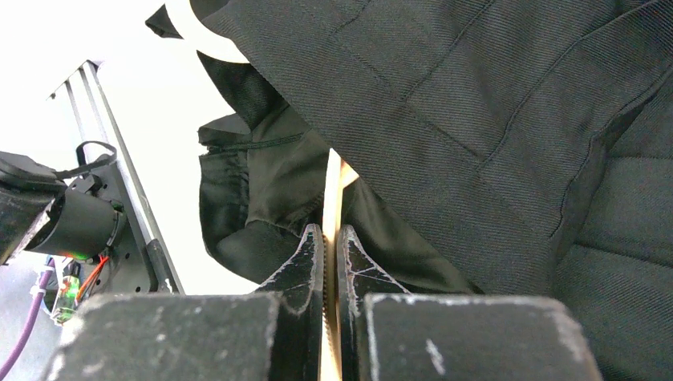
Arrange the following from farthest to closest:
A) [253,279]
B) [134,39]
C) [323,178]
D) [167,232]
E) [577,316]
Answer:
[134,39]
[167,232]
[323,178]
[253,279]
[577,316]

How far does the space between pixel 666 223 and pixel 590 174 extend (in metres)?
0.070

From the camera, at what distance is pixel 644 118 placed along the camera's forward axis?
0.637 ft

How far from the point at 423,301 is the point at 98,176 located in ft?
1.517

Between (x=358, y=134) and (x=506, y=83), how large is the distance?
0.233 feet

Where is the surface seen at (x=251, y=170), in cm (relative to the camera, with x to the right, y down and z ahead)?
(-7.2, -1.7, 29.5)

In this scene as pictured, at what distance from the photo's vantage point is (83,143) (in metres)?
0.420

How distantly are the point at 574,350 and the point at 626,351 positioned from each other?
0.640ft

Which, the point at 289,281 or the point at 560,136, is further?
the point at 560,136

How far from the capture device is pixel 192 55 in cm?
41.8

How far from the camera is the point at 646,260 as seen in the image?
0.595 feet

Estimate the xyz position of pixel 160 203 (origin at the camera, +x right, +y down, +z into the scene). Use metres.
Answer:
(-0.181, 0.013, 0.354)

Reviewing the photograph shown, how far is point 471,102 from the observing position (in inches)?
5.56

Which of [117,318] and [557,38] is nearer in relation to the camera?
[117,318]

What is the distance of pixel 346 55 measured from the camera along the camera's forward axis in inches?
5.58

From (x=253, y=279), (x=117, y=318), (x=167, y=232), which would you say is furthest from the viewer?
(x=167, y=232)

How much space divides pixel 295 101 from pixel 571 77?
129 mm

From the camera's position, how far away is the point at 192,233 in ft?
1.062

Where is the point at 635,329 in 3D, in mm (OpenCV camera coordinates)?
(147, 68, 169)

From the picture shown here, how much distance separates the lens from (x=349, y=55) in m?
0.142

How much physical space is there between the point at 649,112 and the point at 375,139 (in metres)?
0.173

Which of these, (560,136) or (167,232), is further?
(167,232)

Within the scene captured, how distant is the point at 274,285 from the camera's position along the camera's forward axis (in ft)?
0.274
